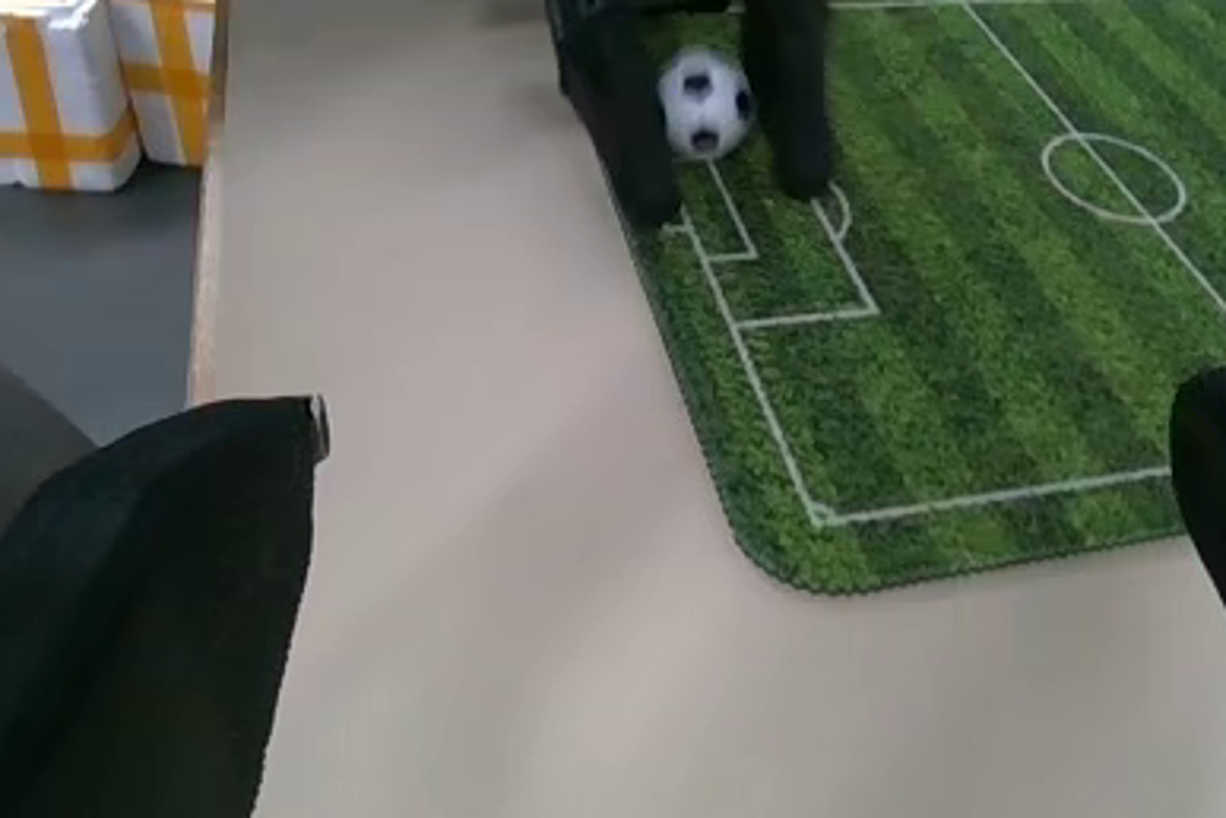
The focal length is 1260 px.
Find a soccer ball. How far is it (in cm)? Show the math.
Location: (704, 96)
Opposite edges: (706, 49), (706, 160)
Size in the image = 160 − 49 = 111 px
Physical size ≈ 2.4 cm
Distance from the camera = focal length × physical size ÷ size in the image = 1260 × 2.4 ÷ 111 = 27.2 cm
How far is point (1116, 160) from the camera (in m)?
0.291
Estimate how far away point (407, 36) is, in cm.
30.6
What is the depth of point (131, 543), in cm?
7.1
